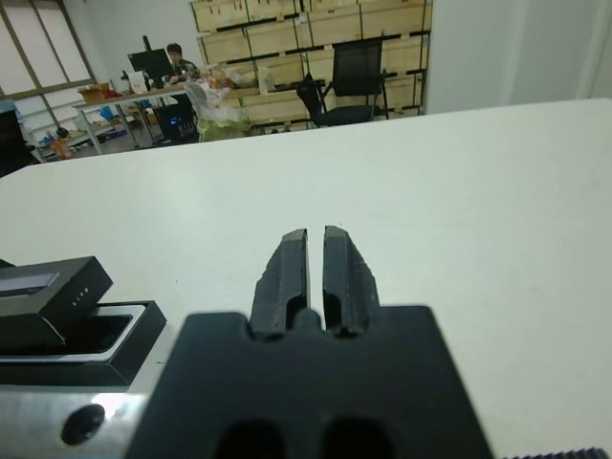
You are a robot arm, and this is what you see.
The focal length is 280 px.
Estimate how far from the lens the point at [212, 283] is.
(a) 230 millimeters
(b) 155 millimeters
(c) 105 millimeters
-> a
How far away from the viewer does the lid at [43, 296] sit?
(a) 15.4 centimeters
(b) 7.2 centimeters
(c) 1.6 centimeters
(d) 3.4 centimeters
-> a
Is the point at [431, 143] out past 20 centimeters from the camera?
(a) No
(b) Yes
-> b
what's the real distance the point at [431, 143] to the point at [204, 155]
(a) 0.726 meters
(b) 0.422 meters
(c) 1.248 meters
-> b
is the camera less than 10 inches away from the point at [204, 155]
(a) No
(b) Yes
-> a
